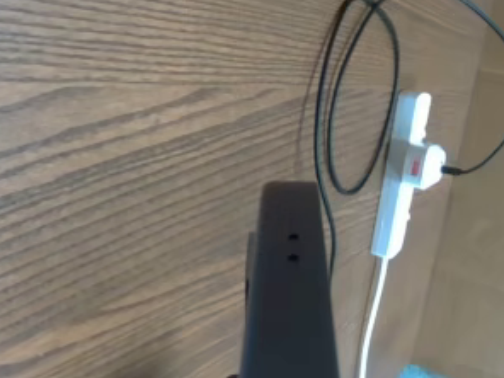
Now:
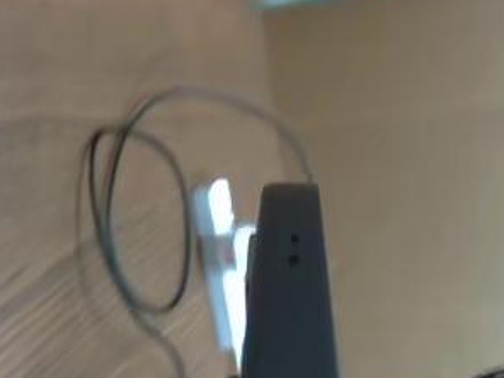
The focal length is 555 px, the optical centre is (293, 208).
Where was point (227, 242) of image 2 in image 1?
[418, 154]
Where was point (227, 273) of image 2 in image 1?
[405, 184]
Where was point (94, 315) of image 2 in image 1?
[300, 164]
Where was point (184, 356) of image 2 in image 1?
[345, 244]
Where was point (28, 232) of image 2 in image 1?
[281, 58]
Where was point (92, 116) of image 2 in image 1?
out of view
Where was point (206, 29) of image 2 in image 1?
out of view
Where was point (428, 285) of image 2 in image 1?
out of view
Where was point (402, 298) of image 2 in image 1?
out of view
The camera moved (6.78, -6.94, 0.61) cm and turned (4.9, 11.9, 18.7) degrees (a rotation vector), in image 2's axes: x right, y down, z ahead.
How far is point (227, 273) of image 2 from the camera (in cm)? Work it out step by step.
Same point in image 1: (405, 184)
Lens distortion: small
With the camera's turn undone = (405, 184) rotated by (-4.9, -11.9, -18.7) degrees = (284, 215)
Shift in y = 215 - 273 = -58 px
Pixels from centre = 215 - 208 = 7 px
Depth = (focal length * move down - pixels from centre * move ahead) / shift = (555 * (-6.94) - 7 * 0.61) / (-58) = (-3851.7 - 4.27) / (-58) = -3855.97 / (-58) = 66.5 cm
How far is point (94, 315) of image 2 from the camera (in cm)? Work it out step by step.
Same point in image 1: (300, 164)
Lens distortion: small
With the camera's turn undone = (300, 164) rotated by (-4.9, -11.9, -18.7) degrees = (178, 229)
Shift in y = 229 - 315 = -86 px
Pixels from centre = 229 - 208 = 21 px
Depth = (focal length * move down - pixels from centre * move ahead) / shift = (555 * (-6.94) - 21 * 0.61) / (-86) = (-3851.7 - 12.81) / (-86) = -3864.51 / (-86) = 44.9 cm
